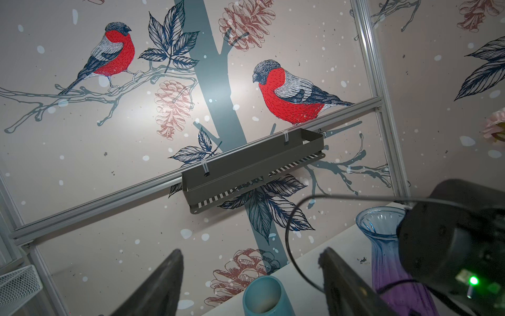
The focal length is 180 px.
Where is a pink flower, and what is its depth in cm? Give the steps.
Pixel: (172, 100)
Edges: (157, 110), (189, 109)
Size in the image = sqrt((189 - 157)^2 + (110 - 109)^2) = 32 px
Actual size ≈ 9.4 cm
Distance from the camera = focal length * actual size / size in the image = 180 * 9.4 / 32 = 52.9 cm
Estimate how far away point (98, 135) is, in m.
0.49
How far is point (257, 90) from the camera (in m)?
0.63
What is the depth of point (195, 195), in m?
0.41
